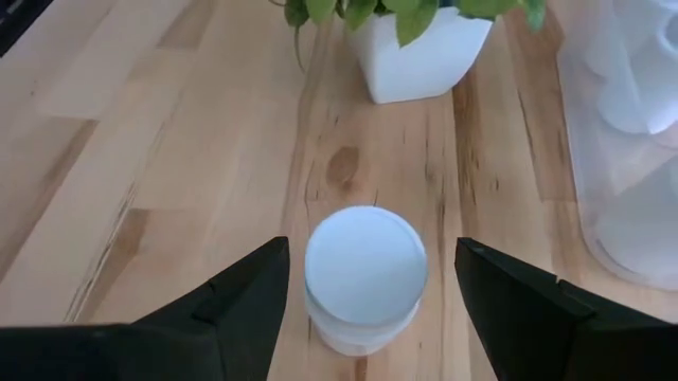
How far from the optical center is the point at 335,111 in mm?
227

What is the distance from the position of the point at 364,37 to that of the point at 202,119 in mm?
119

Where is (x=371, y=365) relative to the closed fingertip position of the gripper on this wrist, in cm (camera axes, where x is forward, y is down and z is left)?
(4.0, 5.8, -0.1)

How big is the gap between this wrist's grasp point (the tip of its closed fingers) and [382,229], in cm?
1.0

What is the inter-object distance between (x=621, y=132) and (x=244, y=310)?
0.830ft

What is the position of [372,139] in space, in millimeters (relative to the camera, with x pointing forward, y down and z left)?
(215, -33, -17)

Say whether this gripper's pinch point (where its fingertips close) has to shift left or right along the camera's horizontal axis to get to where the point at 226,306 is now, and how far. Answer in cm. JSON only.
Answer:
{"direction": "left", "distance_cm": 3.3}

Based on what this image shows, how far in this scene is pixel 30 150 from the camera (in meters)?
0.213

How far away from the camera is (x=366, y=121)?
222 mm

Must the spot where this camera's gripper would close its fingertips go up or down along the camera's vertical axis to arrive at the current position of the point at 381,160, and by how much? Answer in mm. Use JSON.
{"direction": "up", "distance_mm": 37}

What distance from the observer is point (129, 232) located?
18.3 centimetres

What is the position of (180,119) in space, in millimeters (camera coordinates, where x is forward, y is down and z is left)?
(225, -48, 109)

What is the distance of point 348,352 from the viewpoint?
14.5 centimetres

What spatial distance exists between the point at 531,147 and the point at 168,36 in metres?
0.281

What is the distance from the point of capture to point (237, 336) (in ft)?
0.216

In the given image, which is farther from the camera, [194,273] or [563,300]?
[194,273]

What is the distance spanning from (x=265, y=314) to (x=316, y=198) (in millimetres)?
115

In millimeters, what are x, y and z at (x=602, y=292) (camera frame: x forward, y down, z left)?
(165, 50, -126)

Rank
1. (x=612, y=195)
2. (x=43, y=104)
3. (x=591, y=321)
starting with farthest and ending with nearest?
(x=43, y=104) > (x=612, y=195) > (x=591, y=321)

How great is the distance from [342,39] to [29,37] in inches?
9.90

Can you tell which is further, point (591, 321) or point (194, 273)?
point (194, 273)

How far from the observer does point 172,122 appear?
224mm

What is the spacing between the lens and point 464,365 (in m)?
0.149

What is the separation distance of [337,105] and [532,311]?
18.6 cm

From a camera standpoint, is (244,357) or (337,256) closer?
(244,357)

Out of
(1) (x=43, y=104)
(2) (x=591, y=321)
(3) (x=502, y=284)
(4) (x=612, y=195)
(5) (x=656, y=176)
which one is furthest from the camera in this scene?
(1) (x=43, y=104)

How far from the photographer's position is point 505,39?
0.872 ft
